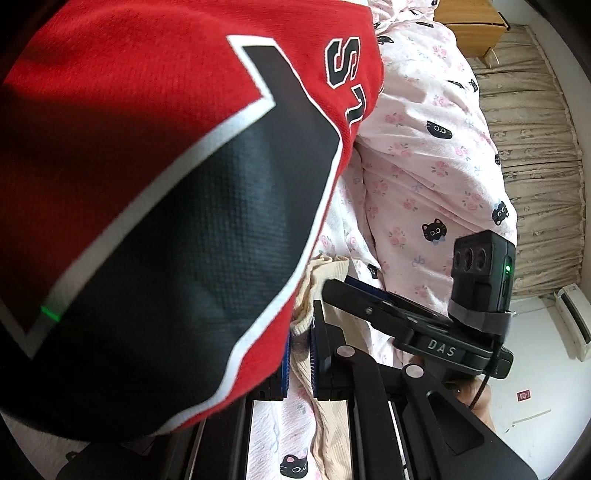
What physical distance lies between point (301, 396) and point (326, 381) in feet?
0.23

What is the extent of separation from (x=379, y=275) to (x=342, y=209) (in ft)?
0.41

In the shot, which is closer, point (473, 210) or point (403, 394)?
point (403, 394)

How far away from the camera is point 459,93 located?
0.18 metres

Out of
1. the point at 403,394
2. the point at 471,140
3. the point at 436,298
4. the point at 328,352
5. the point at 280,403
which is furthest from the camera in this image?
the point at 436,298

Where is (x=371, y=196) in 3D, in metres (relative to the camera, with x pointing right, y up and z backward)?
(0.115, 0.081, -0.325)

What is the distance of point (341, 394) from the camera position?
2.48 inches

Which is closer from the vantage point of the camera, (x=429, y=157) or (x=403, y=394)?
(x=403, y=394)

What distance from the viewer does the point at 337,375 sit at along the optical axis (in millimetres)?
69

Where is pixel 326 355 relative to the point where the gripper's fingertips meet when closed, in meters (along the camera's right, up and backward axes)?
(0.012, -0.005, 0.053)

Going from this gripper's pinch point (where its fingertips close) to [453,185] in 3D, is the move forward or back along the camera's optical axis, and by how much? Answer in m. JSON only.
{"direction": "forward", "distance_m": 0.070}

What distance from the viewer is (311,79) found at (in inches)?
2.32

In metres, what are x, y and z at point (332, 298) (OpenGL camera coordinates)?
(0.024, -0.033, -0.149)

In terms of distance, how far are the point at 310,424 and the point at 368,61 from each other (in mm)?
225

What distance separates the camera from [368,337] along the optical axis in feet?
0.67

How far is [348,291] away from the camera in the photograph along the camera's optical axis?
0.486 ft

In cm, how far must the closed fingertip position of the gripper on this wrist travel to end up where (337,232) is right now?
10.1

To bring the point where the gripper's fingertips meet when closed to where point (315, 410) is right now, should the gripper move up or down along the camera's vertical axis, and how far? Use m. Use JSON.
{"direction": "down", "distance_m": 0.073}

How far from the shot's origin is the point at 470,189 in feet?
0.62

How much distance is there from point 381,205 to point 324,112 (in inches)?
10.71

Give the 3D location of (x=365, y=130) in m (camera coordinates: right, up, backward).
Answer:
(0.083, 0.142, -0.236)

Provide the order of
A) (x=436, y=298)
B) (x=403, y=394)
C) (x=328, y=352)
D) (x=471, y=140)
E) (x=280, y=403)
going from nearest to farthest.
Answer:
(x=403, y=394)
(x=328, y=352)
(x=280, y=403)
(x=471, y=140)
(x=436, y=298)

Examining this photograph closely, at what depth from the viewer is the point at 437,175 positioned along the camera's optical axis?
20.6cm

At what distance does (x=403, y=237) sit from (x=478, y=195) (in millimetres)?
122

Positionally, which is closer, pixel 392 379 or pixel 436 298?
pixel 392 379

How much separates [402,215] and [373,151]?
0.10 metres

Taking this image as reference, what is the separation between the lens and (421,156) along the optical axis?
0.657ft
